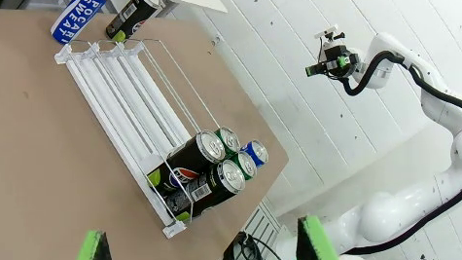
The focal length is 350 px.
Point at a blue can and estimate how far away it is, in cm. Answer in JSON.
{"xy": [257, 151], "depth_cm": 67.0}
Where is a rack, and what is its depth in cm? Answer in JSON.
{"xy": [135, 115], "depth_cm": 67.0}
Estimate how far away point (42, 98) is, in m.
0.52
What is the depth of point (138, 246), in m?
0.51
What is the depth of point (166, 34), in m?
0.98
